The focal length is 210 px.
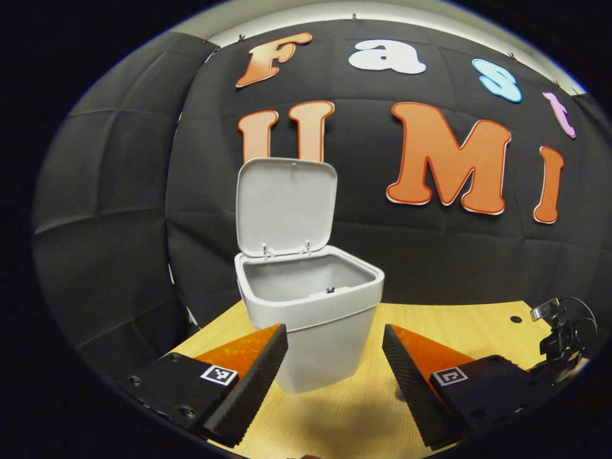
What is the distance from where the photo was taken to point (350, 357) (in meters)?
0.31

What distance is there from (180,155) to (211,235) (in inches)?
15.17

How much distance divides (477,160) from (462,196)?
132 millimetres

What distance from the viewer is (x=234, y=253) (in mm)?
728

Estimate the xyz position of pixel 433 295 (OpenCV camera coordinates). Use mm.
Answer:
(400, 243, 518)

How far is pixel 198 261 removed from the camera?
2.364ft

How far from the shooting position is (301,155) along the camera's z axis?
555 millimetres

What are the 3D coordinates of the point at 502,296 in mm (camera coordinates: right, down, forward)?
(689, 278, 424)

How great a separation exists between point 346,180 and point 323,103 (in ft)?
0.91

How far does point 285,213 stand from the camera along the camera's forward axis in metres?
0.42

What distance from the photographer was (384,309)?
0.58 metres

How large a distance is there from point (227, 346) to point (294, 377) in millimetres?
272

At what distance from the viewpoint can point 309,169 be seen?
41.2 centimetres

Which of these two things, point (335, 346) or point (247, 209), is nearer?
point (335, 346)

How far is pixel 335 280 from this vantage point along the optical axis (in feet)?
1.55

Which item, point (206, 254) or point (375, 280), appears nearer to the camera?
point (375, 280)

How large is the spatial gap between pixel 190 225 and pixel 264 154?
1.330 feet

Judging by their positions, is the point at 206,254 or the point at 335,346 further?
the point at 206,254

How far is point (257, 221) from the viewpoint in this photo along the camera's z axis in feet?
1.32

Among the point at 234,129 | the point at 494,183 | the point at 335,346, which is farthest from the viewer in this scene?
the point at 234,129

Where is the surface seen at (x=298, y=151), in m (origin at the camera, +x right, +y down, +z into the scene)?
(-0.028, -0.263, 0.563)

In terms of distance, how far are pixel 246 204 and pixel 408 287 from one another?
0.53 meters

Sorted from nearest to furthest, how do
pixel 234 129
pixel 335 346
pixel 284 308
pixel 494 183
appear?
pixel 284 308, pixel 335 346, pixel 494 183, pixel 234 129
